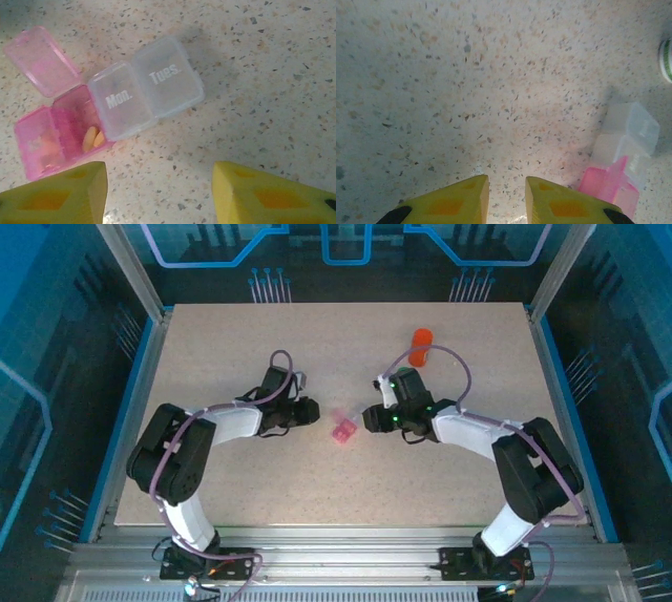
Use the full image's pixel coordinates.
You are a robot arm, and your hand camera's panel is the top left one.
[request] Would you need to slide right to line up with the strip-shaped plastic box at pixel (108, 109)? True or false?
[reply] false
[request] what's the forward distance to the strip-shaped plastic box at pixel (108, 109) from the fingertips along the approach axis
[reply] about 0.051 m
